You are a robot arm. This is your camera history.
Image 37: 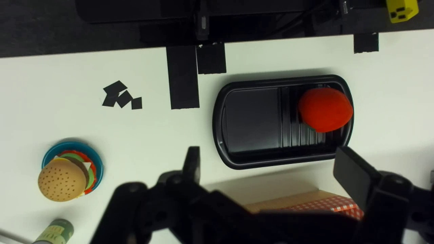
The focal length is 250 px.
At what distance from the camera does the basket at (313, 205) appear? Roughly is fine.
approximately 43 cm

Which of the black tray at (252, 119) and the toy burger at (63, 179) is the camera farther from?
the black tray

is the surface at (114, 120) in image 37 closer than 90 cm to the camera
yes

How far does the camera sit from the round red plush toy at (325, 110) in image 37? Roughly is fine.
approximately 40 cm

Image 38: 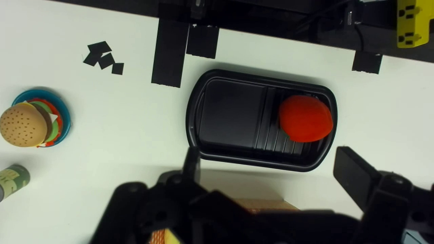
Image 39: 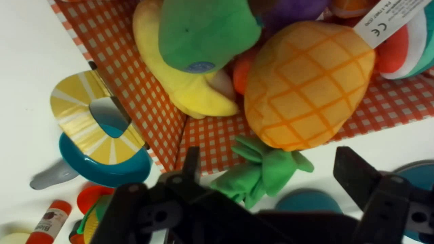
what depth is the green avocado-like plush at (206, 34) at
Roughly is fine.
approximately 15 cm

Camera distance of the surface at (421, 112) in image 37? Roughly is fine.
approximately 51 cm

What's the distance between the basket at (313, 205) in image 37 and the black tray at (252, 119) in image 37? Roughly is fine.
approximately 18 cm

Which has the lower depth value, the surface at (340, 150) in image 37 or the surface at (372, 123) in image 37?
the surface at (340, 150) in image 37

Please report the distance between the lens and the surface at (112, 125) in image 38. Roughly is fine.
approximately 45 cm

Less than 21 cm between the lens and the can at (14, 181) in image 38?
no

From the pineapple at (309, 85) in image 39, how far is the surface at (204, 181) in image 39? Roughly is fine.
approximately 26 cm

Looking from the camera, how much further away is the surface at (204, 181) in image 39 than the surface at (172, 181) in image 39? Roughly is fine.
approximately 27 cm

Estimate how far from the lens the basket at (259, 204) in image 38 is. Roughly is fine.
approximately 46 cm

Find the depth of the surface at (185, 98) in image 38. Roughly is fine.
approximately 44 cm

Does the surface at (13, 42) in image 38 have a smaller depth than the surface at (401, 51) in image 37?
yes

